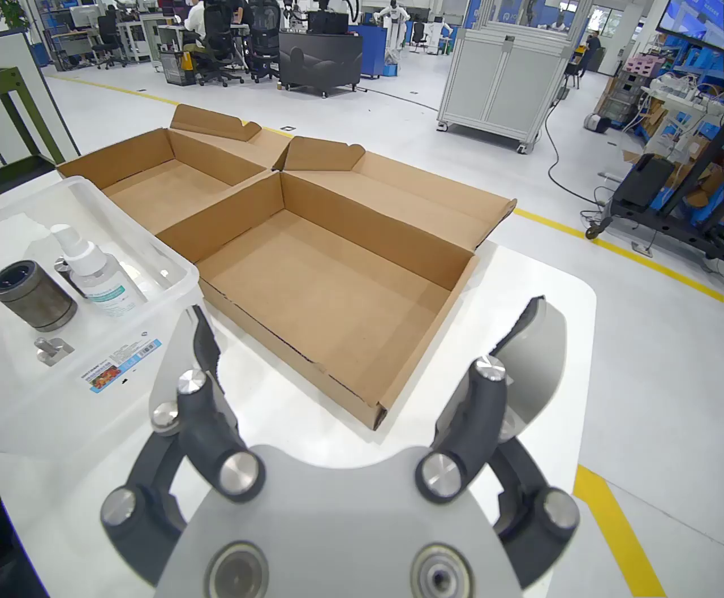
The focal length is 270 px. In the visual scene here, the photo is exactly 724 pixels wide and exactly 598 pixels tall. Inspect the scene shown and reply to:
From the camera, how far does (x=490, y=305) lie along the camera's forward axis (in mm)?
357

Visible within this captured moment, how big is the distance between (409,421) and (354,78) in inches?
182.77

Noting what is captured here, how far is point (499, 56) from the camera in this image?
7.347 ft

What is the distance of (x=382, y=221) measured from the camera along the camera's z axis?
37.1cm

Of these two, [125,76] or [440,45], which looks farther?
[440,45]

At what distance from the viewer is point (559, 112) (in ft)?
12.082

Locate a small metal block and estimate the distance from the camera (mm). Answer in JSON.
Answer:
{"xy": [52, 349], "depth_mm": 240}

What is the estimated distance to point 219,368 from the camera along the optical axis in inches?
11.32

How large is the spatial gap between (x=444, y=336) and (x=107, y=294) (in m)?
0.357

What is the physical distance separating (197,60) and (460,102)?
371.3 cm

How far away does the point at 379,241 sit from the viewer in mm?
393

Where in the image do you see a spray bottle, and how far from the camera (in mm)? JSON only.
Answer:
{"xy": [98, 275], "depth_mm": 237}

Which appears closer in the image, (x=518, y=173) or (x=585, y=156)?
(x=518, y=173)

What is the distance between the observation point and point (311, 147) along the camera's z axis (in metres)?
0.463

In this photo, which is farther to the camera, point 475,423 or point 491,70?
point 491,70

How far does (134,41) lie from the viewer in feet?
14.289

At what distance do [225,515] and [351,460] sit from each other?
21.6cm

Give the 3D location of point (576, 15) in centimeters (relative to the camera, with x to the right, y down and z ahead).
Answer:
(178.2, -215.6, 182.7)

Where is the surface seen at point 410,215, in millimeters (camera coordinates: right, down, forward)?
(83, -104, 384)

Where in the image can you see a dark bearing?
(35, 293)
